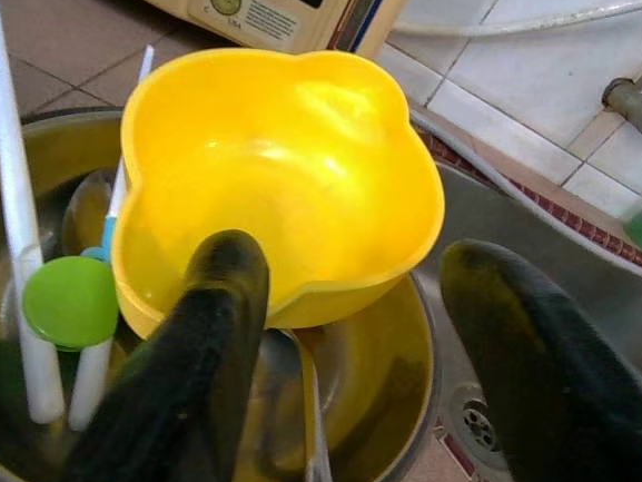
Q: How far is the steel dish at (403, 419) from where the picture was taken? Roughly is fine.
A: The steel dish at (403, 419) appears at a camera distance of 14 centimeters.
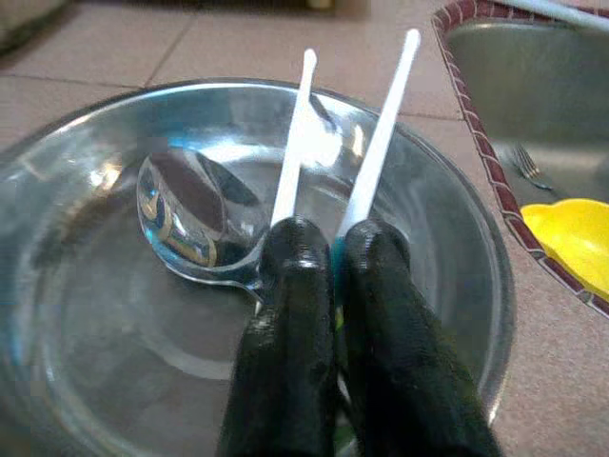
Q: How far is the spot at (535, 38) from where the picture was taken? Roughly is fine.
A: The spot at (535, 38) appears at a camera distance of 34 centimeters.
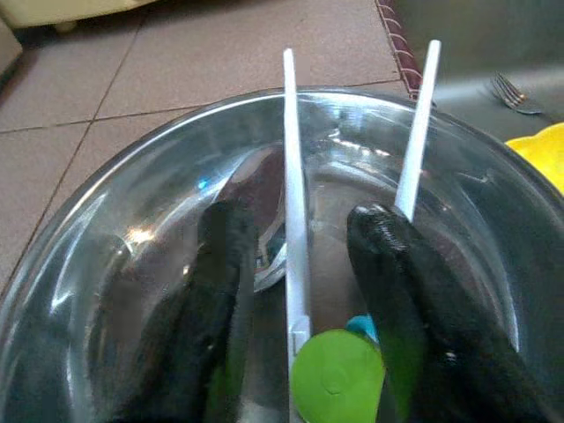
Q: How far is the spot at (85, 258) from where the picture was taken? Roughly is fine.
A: The spot at (85, 258) appears at a camera distance of 14 centimeters.
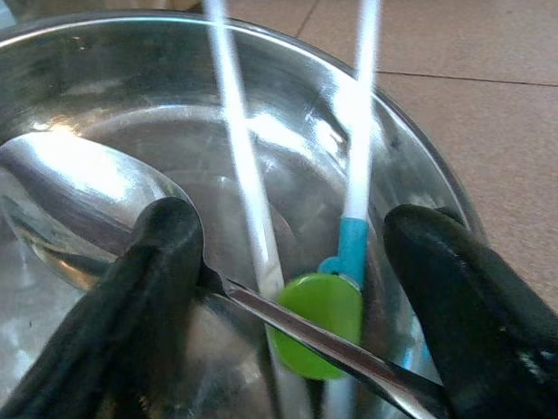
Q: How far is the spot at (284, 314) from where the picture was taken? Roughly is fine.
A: The spot at (284, 314) appears at a camera distance of 8 centimeters.
